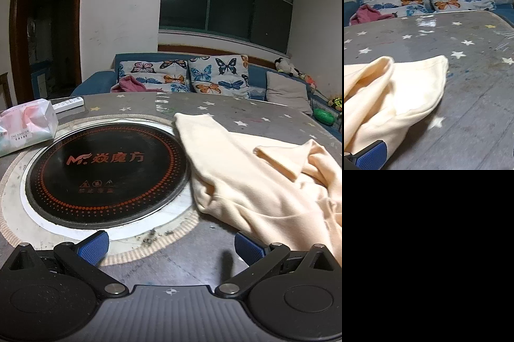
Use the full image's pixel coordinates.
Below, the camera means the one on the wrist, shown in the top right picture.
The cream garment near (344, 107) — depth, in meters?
0.180 m

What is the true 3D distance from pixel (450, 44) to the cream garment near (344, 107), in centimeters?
25.7 cm

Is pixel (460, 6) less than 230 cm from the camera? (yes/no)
Yes

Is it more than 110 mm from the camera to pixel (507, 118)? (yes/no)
Yes

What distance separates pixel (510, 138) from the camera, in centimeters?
18.8 cm

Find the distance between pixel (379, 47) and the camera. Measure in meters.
0.401 m

